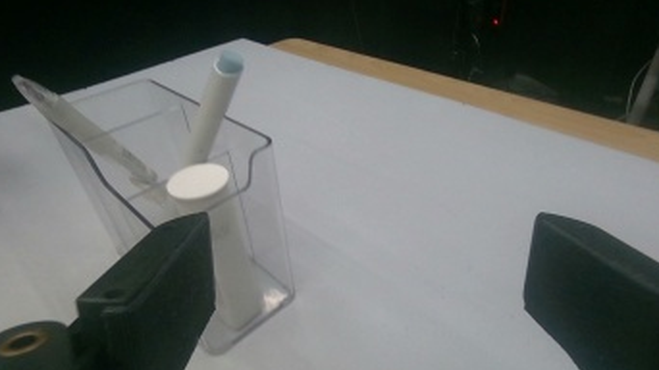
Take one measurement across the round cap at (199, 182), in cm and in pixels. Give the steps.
True size: about 2.7 cm
Edges: (166, 188), (229, 178)
Size in pixels = sqrt((229 - 166)^2 + (188 - 178)^2) = 64 px
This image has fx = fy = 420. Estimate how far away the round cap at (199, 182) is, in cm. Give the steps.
Depth = focal length * true size / size in pixels = 420 * 2.7 / 64 = 17.7 cm
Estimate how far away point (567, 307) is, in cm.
8.1
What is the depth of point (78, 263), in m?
0.277
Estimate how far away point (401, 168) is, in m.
0.347
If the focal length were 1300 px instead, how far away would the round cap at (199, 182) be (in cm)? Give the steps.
Depth = focal length * true size / size in pixels = 1300 * 2.7 / 64 = 54.8 cm
